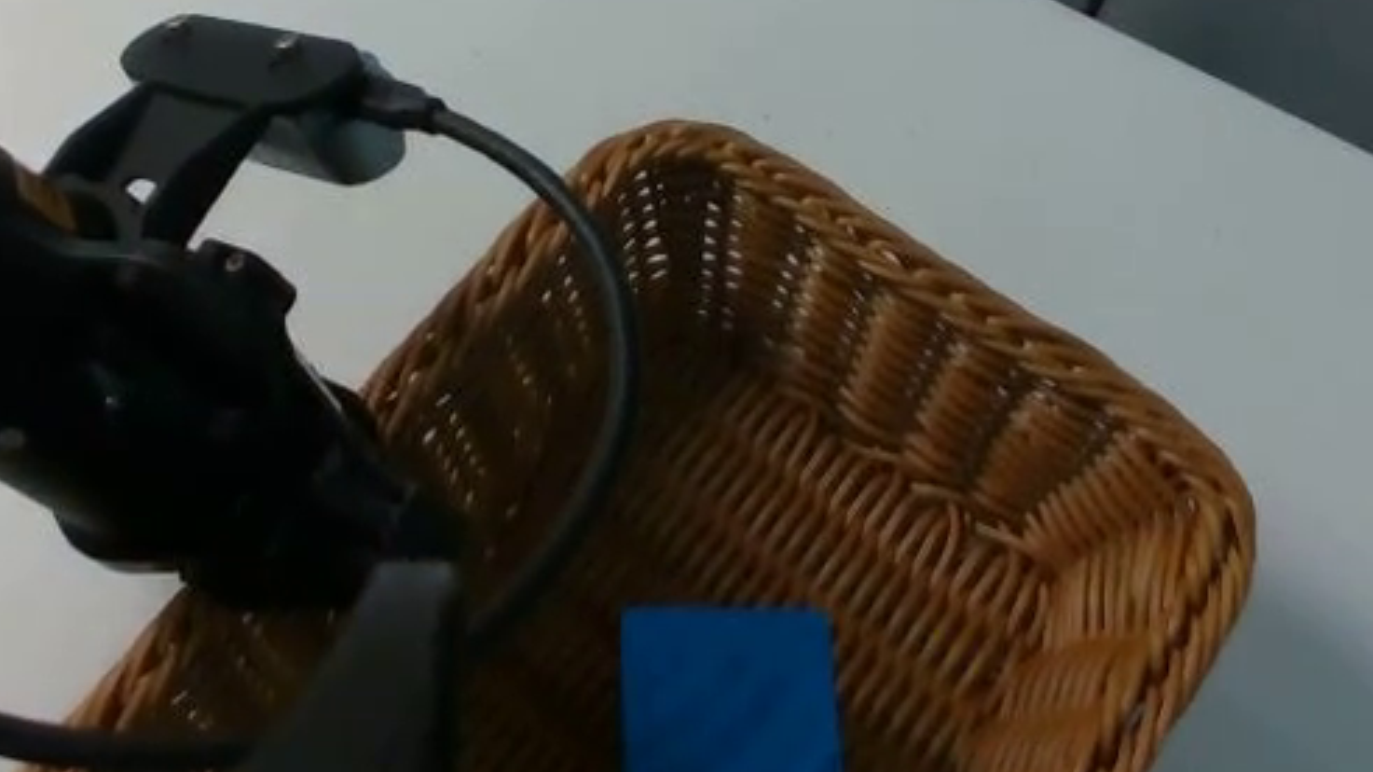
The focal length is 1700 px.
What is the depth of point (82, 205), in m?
0.33
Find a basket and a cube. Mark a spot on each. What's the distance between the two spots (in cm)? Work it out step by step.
Basket: at (1091, 465), depth ≈ 41.3 cm
Cube: at (734, 723), depth ≈ 36.6 cm
Gap across the image ≈ 10.4 cm
Depth gap = 41.3 - 36.6 = 4.7 cm
Straight-line distance = √(gap across the image² + depth gap²) = √(10.4² + 4.7²) = 11.4 cm
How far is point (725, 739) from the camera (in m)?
0.36
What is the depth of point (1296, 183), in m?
0.51
